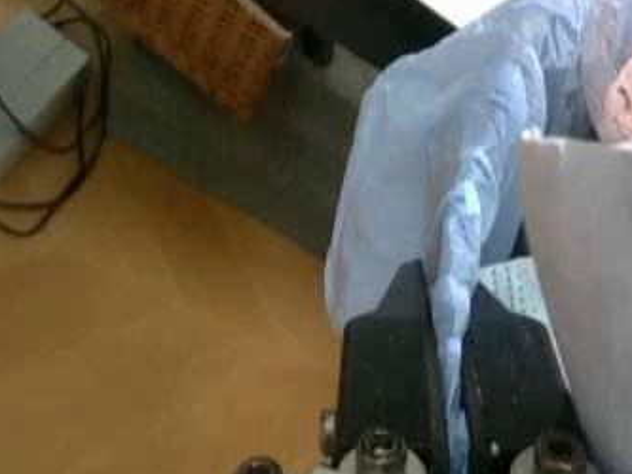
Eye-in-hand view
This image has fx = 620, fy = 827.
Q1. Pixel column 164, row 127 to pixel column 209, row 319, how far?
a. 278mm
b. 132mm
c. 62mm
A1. a

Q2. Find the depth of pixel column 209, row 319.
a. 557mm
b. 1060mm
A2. b

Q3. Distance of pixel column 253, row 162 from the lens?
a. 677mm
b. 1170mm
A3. b

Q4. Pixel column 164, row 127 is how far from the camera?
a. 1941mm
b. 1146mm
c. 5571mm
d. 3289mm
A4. b

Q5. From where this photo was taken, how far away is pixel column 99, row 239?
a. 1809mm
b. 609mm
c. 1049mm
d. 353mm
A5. c

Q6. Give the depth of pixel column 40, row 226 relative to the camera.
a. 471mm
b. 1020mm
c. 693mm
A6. b

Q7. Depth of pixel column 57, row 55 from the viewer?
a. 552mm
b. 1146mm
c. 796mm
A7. b

